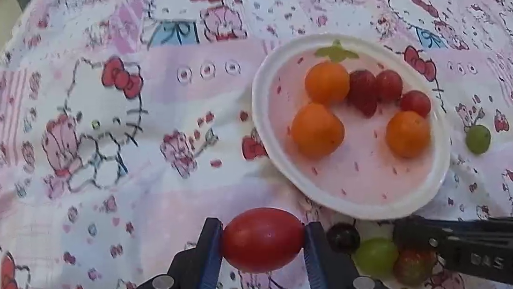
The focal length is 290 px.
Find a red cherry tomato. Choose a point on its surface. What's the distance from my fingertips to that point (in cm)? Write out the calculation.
Where the fingertips would meet: at (261, 231), depth ≈ 13.1 cm
Red cherry tomato: at (263, 240), depth ≈ 10.7 cm
Ahead = object depth - fingertip depth = 10.7 - 13.1 = -2.4 cm
Right of the fingertips ≈ 0.1 cm
Down from the fingertips ≈ -0.2 cm
Straight-line distance = √(ahead² + right² + down²) = √((-2.4)² + 0.1² + (-0.2)²) = 2.4 cm
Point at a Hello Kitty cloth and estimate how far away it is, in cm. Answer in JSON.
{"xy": [97, 136], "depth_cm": 21.4}
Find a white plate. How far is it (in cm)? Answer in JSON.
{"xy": [438, 164], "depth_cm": 23.5}
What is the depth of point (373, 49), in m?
0.288
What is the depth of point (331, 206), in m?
0.200
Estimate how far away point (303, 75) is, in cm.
27.7
